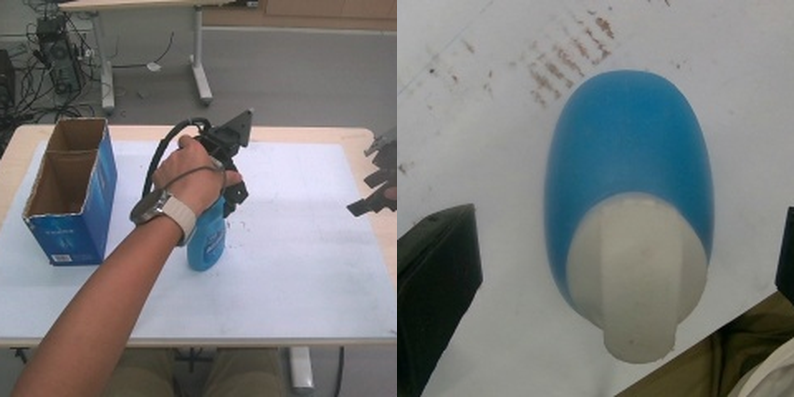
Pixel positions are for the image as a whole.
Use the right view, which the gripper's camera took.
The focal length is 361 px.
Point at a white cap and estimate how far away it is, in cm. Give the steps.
Location: (637, 280)
Edge pixels: (601, 328), (670, 204)
Apparent size = √((670 - 601)² + (328 - 204)²) = 142 px
True size ≈ 3.1 cm
Distance = focal length · true size / apparent size = 361 · 3.1 / 142 = 7.9 cm
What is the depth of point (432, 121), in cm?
25.4
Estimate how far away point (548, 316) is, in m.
0.292
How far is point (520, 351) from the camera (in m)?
0.301
